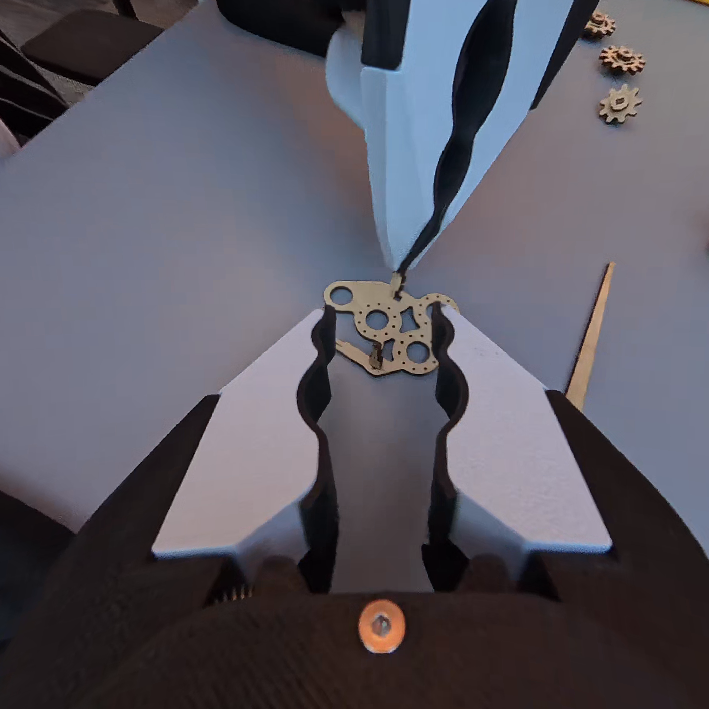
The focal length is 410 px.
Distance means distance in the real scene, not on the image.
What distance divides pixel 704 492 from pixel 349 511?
0.138 metres

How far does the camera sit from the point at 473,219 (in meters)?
0.205

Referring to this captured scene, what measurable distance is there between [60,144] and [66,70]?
287 millimetres

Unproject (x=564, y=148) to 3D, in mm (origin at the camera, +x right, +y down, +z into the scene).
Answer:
(127, -123, 227)

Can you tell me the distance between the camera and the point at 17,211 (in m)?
0.205

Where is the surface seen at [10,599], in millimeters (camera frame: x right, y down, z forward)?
(-94, 68, 123)

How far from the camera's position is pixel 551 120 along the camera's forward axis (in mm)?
237

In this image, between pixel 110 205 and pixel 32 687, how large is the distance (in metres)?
0.207

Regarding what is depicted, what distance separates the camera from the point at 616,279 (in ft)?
0.620

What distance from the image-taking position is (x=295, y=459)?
0.260 ft

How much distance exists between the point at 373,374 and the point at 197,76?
0.220 metres

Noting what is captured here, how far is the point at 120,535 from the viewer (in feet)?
0.226

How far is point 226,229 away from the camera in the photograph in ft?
0.662

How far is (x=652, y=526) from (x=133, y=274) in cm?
20.5

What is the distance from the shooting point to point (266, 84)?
24.8cm

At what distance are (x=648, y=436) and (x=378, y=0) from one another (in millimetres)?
176

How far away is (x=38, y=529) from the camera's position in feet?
0.455

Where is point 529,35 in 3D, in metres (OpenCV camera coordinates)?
(0.051, -0.092, 0.111)
